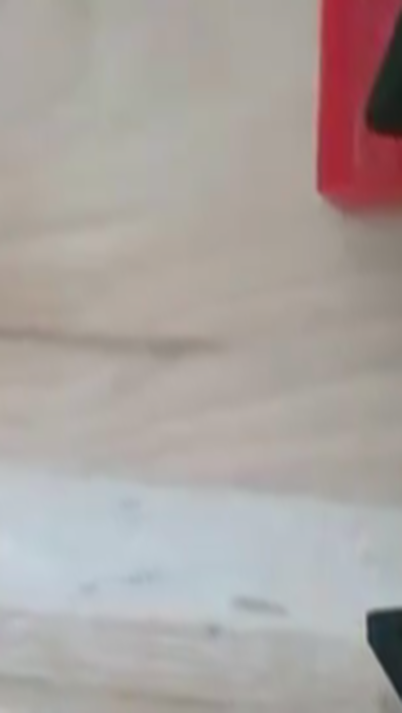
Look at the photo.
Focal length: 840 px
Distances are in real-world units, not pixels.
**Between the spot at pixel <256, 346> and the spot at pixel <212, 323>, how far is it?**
0.9 centimeters

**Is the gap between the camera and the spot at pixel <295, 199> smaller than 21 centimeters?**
Yes

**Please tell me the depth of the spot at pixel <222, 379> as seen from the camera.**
13.8 centimeters

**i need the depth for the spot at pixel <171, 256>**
14.2 centimeters

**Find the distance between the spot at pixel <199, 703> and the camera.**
13.6 centimeters

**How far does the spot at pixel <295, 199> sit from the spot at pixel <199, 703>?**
8.5 centimeters

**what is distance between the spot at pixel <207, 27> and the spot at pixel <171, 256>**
3.7 centimeters

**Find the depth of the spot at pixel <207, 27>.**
14.2 centimeters

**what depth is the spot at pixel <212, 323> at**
13.9 centimeters

